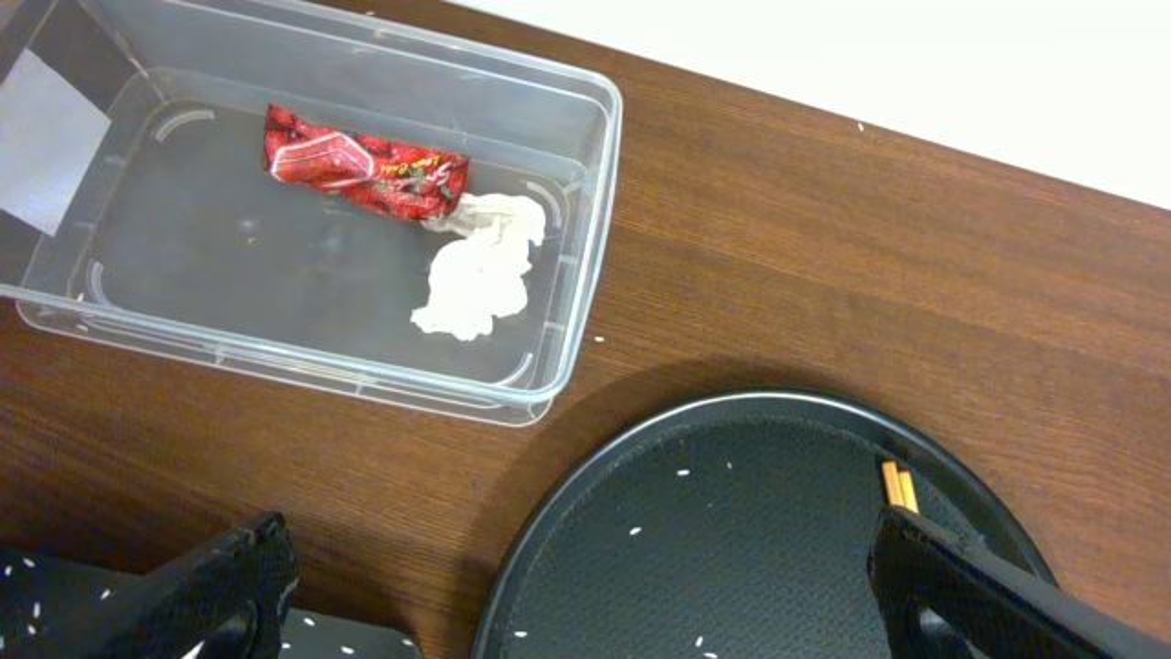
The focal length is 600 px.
Operator: Tell me if the red wrapper is wider than 0.75 in. (yes/no)
Robot: Yes
